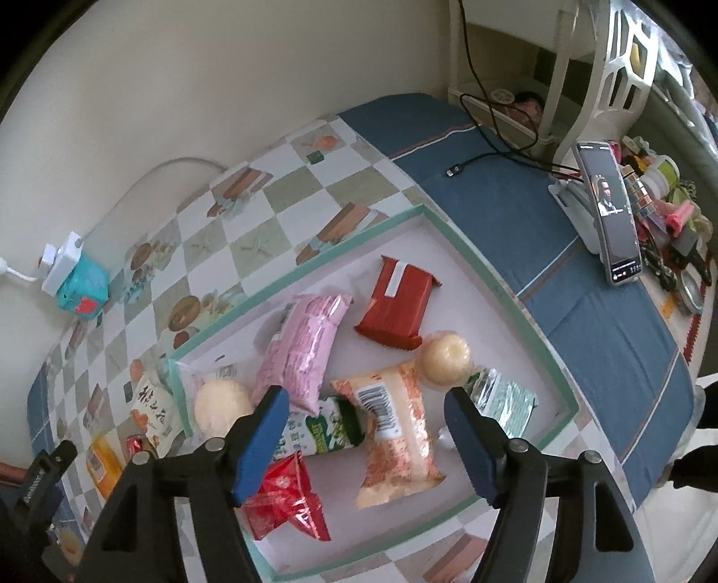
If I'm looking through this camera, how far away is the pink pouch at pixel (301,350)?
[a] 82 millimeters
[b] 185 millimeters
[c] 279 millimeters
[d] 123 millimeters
b
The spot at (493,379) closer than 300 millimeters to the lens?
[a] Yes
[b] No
a
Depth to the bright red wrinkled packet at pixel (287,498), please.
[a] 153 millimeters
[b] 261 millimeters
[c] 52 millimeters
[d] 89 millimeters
a
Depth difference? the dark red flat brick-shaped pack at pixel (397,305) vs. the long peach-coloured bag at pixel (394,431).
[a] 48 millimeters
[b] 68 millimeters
a
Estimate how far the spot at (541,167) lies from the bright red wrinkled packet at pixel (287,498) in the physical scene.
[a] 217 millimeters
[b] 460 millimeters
b
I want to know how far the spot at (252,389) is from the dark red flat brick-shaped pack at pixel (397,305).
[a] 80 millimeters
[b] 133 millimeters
b
